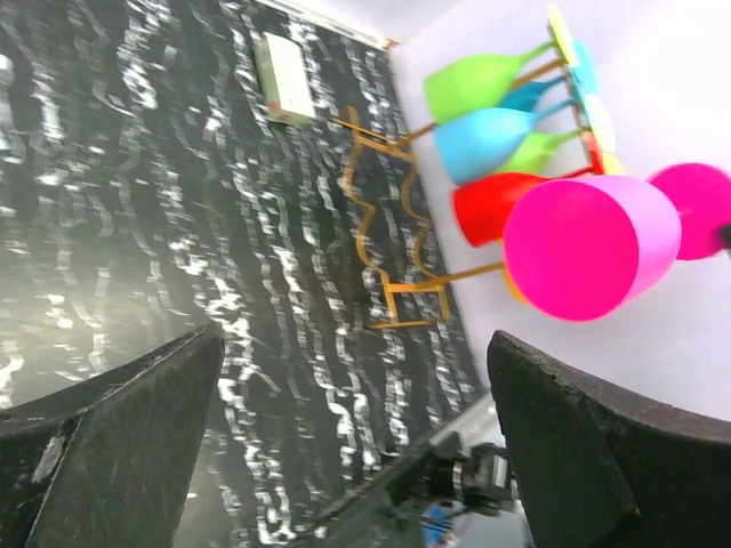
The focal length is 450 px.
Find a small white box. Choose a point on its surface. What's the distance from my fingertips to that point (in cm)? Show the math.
Where the fingertips would meet: at (351, 334), depth ≈ 14.9 cm
Small white box: at (280, 59), depth ≈ 60.7 cm
Forward = object depth - fingertip depth = 60.7 - 14.9 = 45.8 cm
Right of the fingertips ≈ -10.3 cm
Down from the fingertips ≈ -31.5 cm
Total distance = sqrt(forward^2 + right^2 + down^2) = sqrt(45.8^2 + (-10.3)^2 + (-31.5)^2) = 56.5 cm
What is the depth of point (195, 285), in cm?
47.6
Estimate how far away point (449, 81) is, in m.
0.55
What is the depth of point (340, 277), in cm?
64.4
